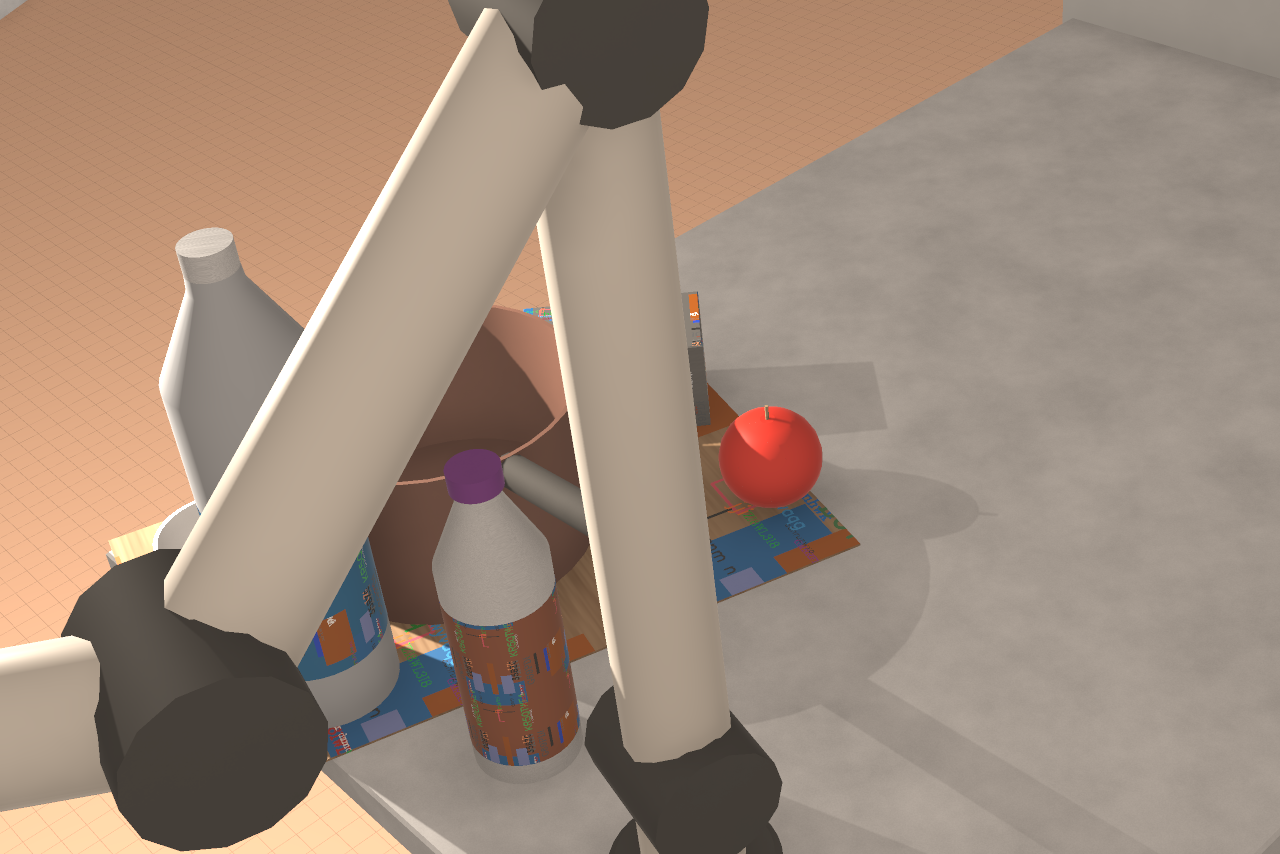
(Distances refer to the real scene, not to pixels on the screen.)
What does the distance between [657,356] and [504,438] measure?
581 millimetres

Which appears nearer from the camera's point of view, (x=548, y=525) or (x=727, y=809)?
(x=727, y=809)

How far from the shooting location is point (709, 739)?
851 mm

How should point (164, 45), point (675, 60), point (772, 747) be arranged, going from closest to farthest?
point (675, 60) → point (772, 747) → point (164, 45)

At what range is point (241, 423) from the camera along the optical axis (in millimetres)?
950

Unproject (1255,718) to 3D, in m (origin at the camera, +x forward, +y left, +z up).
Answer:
(1.013, -0.343, -0.163)

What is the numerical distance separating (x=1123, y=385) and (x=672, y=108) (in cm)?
224.4

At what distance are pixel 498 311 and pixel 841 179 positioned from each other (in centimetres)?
44.5

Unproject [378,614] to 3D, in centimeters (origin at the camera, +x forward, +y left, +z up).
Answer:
(107.4, 15.5, -11.1)

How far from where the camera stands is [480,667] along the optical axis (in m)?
0.981

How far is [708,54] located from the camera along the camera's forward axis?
3.603 meters

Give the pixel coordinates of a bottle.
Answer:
(504,628)

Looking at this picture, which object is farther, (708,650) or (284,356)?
(284,356)

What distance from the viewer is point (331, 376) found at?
1.973ft

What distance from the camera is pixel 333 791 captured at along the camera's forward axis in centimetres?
210.3

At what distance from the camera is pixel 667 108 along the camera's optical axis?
3.430m

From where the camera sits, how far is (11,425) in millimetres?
2794

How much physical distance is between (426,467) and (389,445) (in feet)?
2.203
